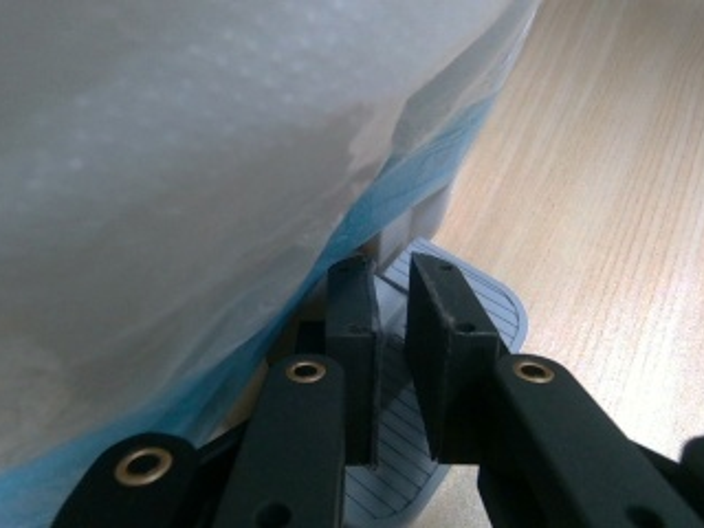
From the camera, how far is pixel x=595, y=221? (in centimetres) approximately 14.8 cm
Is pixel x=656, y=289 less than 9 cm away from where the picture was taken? no
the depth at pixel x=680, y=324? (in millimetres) approximately 126 mm
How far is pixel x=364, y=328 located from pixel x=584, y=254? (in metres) approximately 0.094 m
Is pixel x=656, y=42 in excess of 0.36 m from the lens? no
